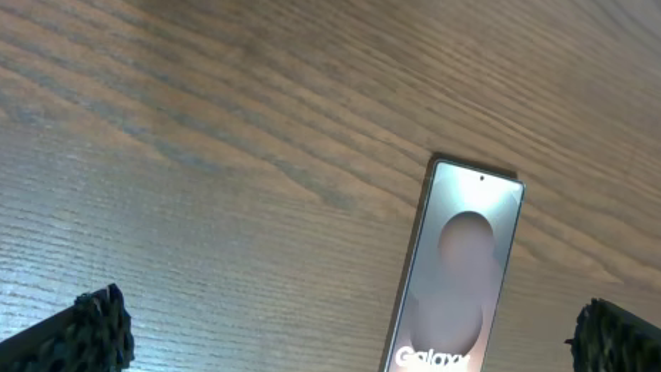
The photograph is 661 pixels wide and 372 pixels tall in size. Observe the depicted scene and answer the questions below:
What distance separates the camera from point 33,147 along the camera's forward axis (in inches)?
8.70

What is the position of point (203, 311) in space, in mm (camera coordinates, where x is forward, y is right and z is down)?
(259, -69, 68)

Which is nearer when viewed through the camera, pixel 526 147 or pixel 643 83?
pixel 526 147

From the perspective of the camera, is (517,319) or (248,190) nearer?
(248,190)

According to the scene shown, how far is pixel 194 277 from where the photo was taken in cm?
25.5

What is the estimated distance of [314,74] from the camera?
0.266 m

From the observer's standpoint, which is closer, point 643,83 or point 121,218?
point 121,218

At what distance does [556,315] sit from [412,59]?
0.232 metres

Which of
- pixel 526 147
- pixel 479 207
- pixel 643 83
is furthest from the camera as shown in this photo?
pixel 643 83

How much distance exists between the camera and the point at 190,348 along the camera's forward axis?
258 millimetres

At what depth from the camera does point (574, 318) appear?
366mm

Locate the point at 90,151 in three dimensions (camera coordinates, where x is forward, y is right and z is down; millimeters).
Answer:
(230, -116, -17)

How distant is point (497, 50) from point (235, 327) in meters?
0.246

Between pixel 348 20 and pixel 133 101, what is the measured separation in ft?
0.418

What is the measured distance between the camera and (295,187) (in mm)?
270

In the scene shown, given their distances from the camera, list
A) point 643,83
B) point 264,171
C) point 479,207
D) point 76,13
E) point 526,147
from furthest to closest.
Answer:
1. point 643,83
2. point 526,147
3. point 479,207
4. point 264,171
5. point 76,13

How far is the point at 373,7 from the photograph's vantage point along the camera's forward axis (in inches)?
10.81

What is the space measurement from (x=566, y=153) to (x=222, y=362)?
11.09 inches

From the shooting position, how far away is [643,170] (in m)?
0.380

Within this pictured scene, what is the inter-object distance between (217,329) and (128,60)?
0.150 metres

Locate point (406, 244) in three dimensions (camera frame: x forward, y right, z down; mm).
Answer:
(301, 50, 38)

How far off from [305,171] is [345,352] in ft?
0.384

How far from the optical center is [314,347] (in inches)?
11.23
